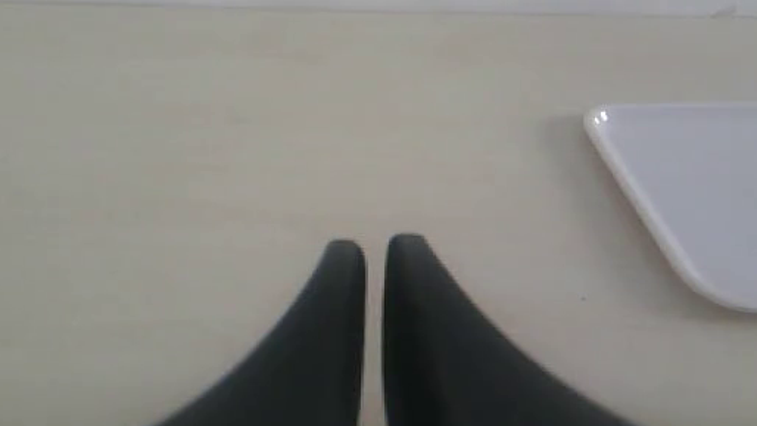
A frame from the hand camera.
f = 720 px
Before grasping the white tray at (x=738, y=184), should you move the gripper right?
1: Yes 2: No
Answer: 1
depth of the white tray at (x=738, y=184)
1: 34 in 2: 18 in 3: 9 in
Answer: 2
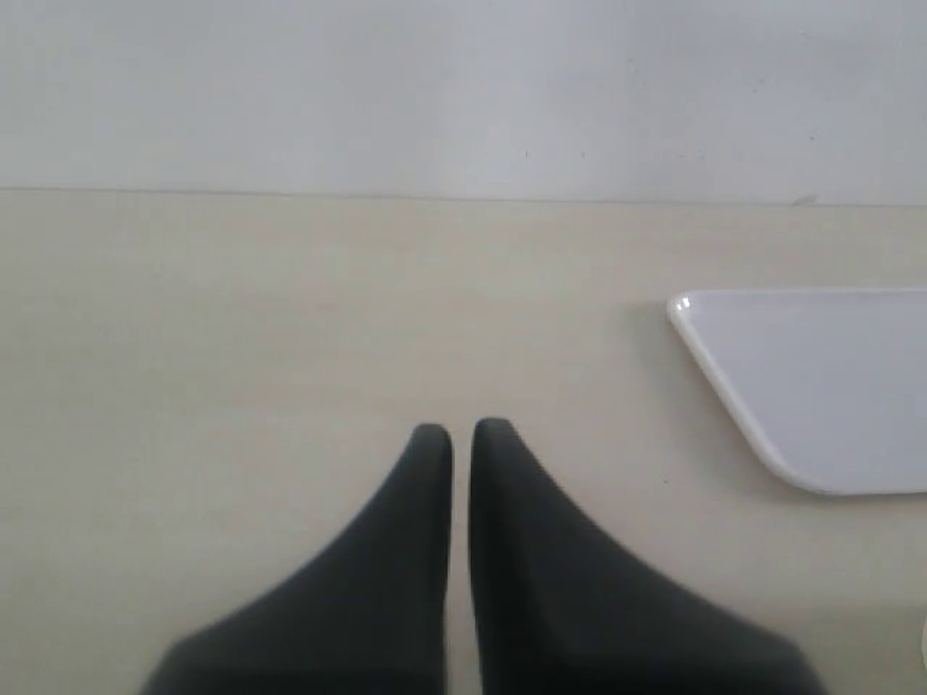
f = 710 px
Before grasping the white tray at (x=819, y=369), should you move the gripper right?
1: Yes 2: No
Answer: 1
depth of the white tray at (x=819, y=369)
1: 18 in 2: 5 in 3: 10 in
Answer: 1
